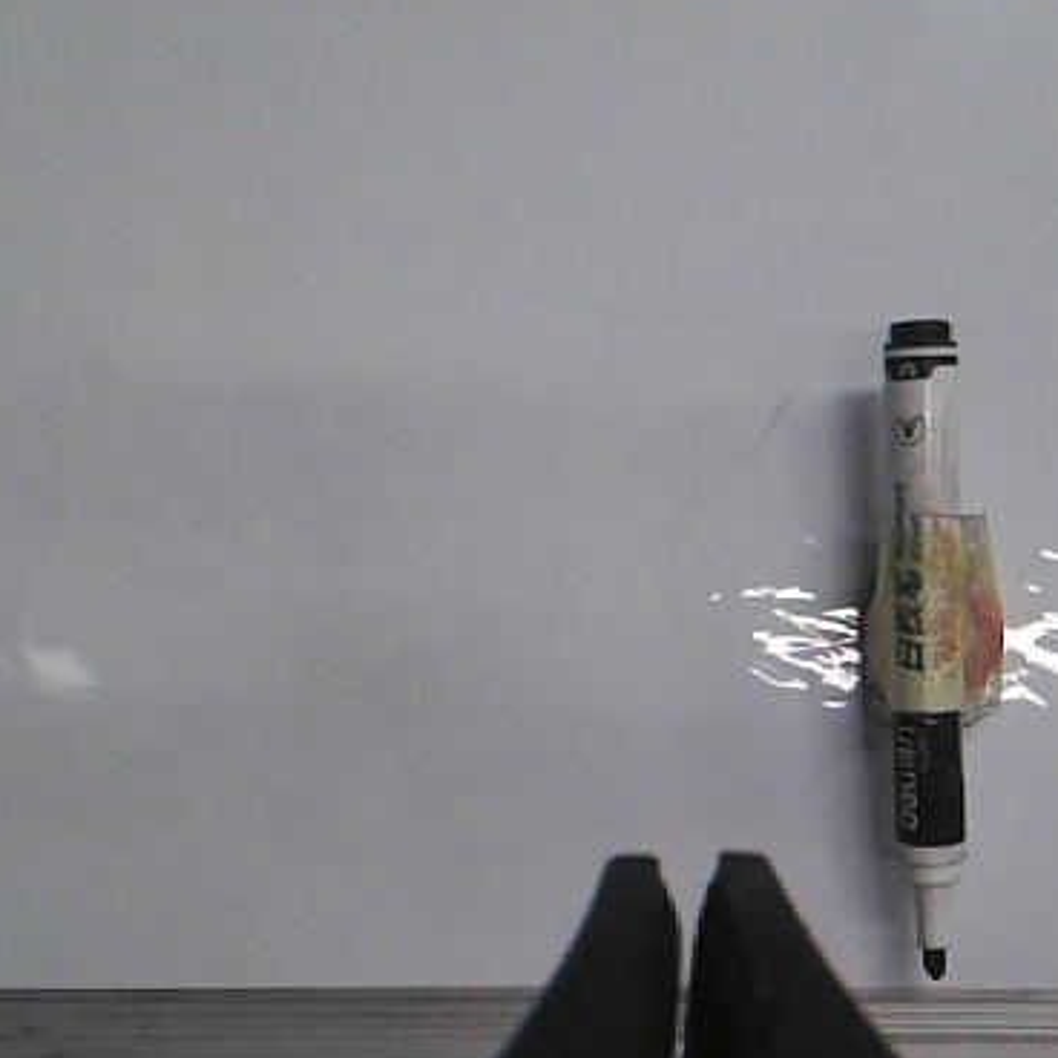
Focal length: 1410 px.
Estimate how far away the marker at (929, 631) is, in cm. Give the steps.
Real size ≈ 13.1 cm
Endpoints: (921, 949), (937, 320)
Apparent size = √((937 - 921)² + (949 - 320)²) = 629 px
Depth = focal length × real size / apparent size = 1410 × 13.1 / 629 = 29.4 cm
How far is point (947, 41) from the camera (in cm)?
31.3
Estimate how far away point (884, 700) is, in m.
0.300
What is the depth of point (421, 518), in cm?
31.3
